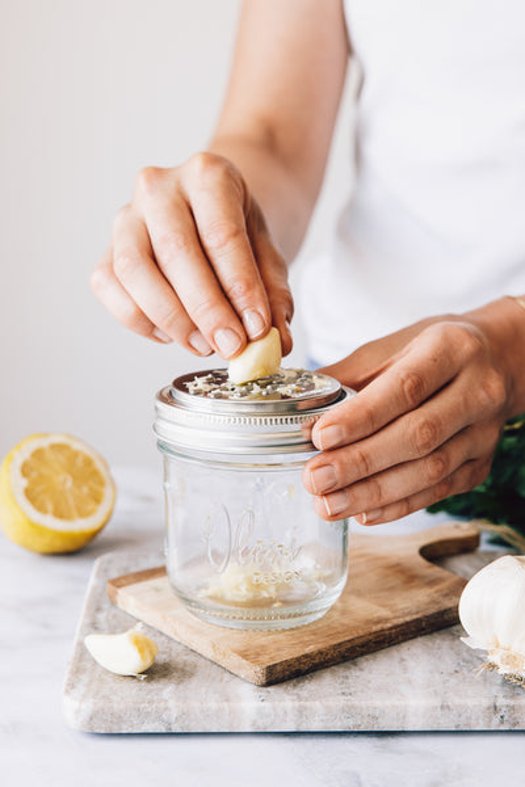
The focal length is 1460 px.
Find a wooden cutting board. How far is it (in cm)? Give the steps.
Position in the image: (344, 630)
Endpoints: (118, 606), (462, 583)
Size in pixels = √((462 - 118)² + (606 - 583)²) = 345 px
True size ≈ 16.1 cm
Distance = focal length × true size / size in pixels = 1460 × 16.1 / 345 = 68.1 cm
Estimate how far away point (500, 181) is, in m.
0.843
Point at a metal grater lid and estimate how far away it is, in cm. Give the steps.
Position in the image: (243, 411)
Endpoints: (156, 421), (351, 395)
Size in pixels = √((351 - 156)² + (421 - 395)²) = 197 px
True size ≈ 8.5 cm
Distance = focal length × true size / size in pixels = 1460 × 8.5 / 197 = 63.0 cm
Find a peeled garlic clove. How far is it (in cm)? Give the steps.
Position in the image: (122, 651)
Endpoints: (84, 644), (155, 655)
Size in pixels = √((155 - 84)² + (655 - 644)²) = 72 px
True size ≈ 3.1 cm
Distance = focal length × true size / size in pixels = 1460 × 3.1 / 72 = 62.9 cm
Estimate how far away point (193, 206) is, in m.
0.678
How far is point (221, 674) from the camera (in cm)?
63.0
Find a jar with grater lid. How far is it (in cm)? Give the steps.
Position in the image: (248, 500)
Endpoints: (222, 369), (264, 628)
Size in pixels = √((264 - 222)² + (628 - 369)²) = 262 px
True size ≈ 11.8 cm
Distance = focal length × true size / size in pixels = 1460 × 11.8 / 262 = 65.8 cm
